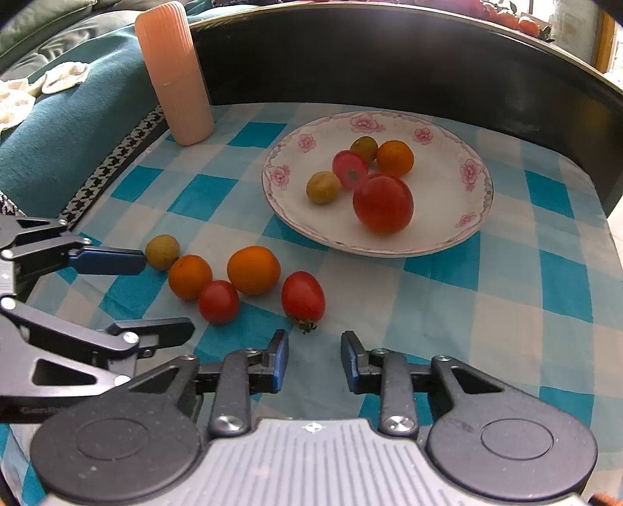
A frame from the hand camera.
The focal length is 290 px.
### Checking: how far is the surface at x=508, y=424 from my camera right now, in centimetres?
approximately 4.8 centimetres

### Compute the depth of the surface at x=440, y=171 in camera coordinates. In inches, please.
approximately 9.0 inches

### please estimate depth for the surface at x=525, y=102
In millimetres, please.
approximately 214 millimetres

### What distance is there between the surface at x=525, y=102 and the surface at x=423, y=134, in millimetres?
approximately 141 millimetres

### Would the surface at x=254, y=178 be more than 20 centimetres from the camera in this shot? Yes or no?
yes

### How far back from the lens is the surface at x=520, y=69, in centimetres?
approximately 18.5 centimetres

